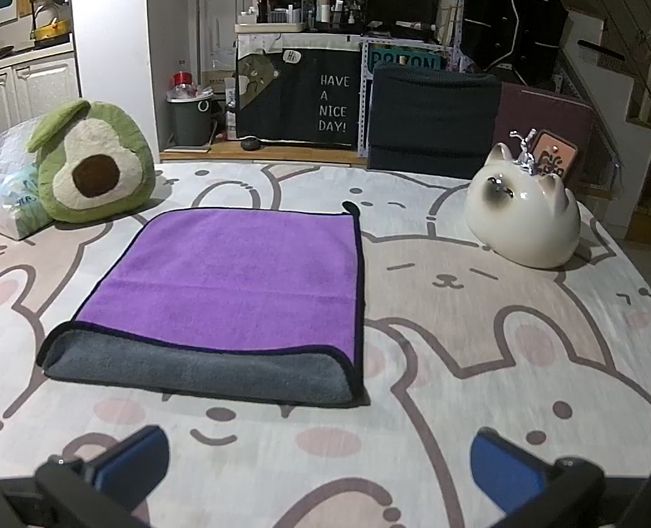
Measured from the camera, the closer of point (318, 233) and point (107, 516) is point (107, 516).
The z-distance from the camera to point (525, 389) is 0.389 m.
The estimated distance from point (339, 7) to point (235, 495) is 2.213 m.
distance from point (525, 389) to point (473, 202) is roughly 0.301 m
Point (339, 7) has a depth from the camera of 2.003 m.
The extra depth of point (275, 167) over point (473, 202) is 0.188 m.
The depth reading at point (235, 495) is 0.296 m.
